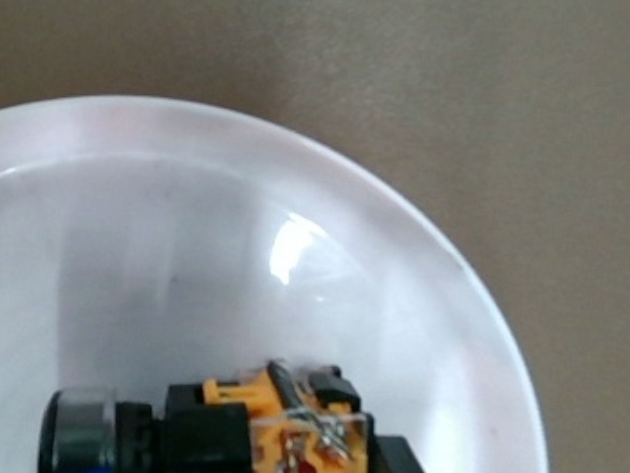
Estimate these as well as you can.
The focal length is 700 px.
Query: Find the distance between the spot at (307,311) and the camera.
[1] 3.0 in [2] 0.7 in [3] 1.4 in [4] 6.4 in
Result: [4] 6.4 in
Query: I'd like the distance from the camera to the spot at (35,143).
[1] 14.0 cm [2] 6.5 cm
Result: [1] 14.0 cm
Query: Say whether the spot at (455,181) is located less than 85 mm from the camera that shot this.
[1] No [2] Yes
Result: [1] No
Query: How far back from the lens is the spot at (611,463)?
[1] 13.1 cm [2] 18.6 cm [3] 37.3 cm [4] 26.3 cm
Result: [2] 18.6 cm
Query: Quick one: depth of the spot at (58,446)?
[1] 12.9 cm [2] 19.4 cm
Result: [1] 12.9 cm
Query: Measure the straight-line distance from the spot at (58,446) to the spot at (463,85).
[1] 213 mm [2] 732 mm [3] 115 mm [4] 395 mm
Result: [3] 115 mm
